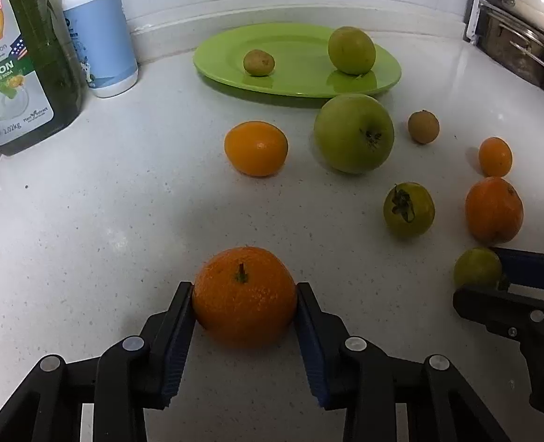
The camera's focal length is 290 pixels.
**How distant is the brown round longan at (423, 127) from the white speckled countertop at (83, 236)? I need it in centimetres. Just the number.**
24.8

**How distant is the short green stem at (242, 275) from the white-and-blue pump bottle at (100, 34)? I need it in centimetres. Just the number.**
26.3

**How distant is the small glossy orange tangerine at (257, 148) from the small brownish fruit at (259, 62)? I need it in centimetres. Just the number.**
13.0

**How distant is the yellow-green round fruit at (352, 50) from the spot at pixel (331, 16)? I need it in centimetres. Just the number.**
19.9

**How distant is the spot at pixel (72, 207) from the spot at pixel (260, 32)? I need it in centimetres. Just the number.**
31.3

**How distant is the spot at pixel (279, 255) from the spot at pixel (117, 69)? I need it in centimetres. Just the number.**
24.9

